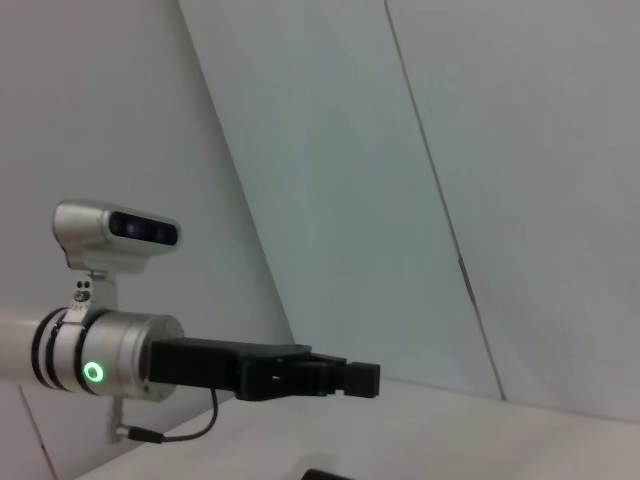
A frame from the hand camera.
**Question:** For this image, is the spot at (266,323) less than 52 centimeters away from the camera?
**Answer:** no

